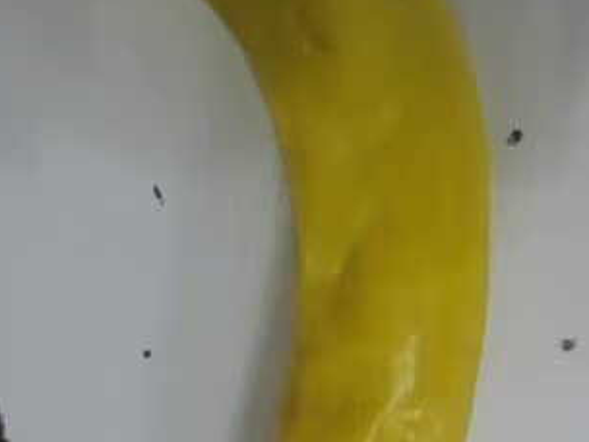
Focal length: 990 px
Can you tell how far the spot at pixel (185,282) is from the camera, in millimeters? 169 mm or so.
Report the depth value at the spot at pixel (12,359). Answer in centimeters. 17.0 cm, roughly.
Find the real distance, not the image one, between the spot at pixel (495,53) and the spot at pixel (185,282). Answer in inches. roughly 2.5 in
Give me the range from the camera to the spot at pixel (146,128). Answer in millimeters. Looks like 166 mm.
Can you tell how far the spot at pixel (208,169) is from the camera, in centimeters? Maybe 16.7 cm.
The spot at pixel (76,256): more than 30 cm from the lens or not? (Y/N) N
